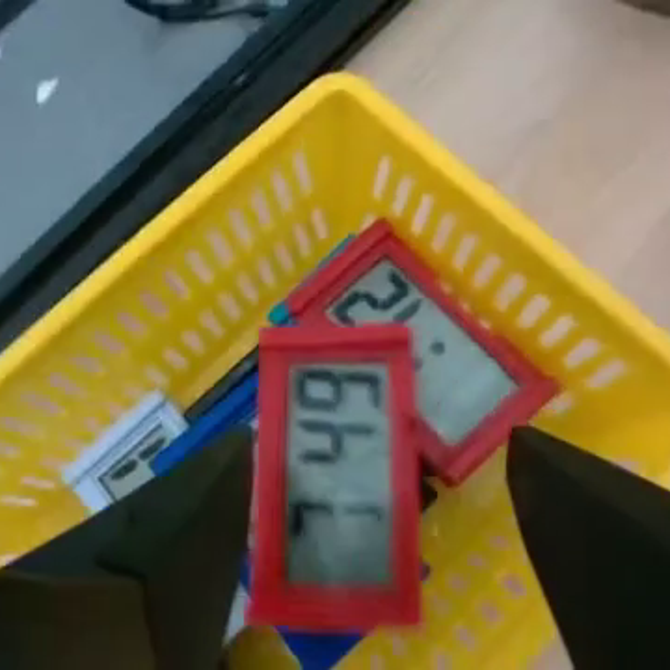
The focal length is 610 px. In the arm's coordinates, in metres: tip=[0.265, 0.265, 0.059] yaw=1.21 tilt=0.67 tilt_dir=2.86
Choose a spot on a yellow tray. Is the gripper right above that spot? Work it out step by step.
Yellow tray: at (324, 175)
Spot straight below the gripper: (378, 447)
Offset right in the image ≈ -0.011 m
Offset up in the image ≈ 0.075 m
Image right, in the arm's axes = (cos(yaw), sin(yaw)) = (cos(1.21), sin(1.21)) = (0.353, 0.936)
Image up, in the arm's axes = (-sin(yaw), cos(yaw)) = (-0.936, 0.353)
Move = offset right · image right + offset up · image up = -0.011 · (0.353, 0.936) + 0.075 · (-0.936, 0.353) = (-0.074, 0.016) m
Goal = tip + move = (0.265, 0.265) + (-0.074, 0.016) = (0.191, 0.281) m
Length of the move = √((-0.074)² + 0.016²) = 0.076 m
Lined up (within 0.02 m)? 0.076 ≥ 0.02, so no
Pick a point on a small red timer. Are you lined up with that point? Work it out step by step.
Small red timer: at (337, 561)
Spot straight below the gripper: (378, 447)
Offset right in the image ≈ -0.008 m
Offset up in the image ≈ -0.019 m
Image right, in the arm's axes = (cos(yaw), sin(yaw)) = (cos(1.21), sin(1.21)) = (0.353, 0.936)
Image up, in the arm's axes = (-sin(yaw), cos(yaw)) = (-0.936, 0.353)
Move = offset right · image right + offset up · image up = -0.008 · (0.353, 0.936) + (-0.019) · (-0.936, 0.353) = (0.015, -0.014) m
Goal = tip + move = (0.265, 0.265) + (0.015, -0.014) = (0.280, 0.251) m
Length of the move = √(0.015² + (-0.014)²) = 0.021 m
Lined up (within 0.02 m)? 0.021 ≥ 0.02, so no
